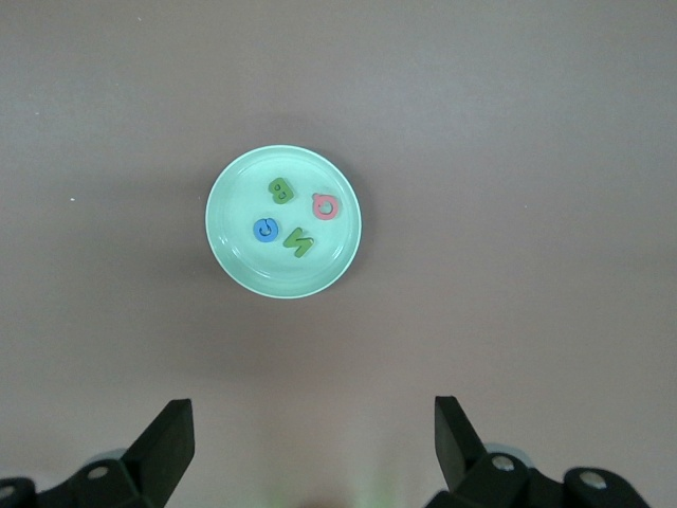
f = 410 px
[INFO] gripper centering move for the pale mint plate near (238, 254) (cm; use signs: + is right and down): -12.2, -1.7
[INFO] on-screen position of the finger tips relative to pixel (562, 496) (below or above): above
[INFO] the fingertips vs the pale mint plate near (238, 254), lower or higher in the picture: lower
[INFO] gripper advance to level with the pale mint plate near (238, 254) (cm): 38.9
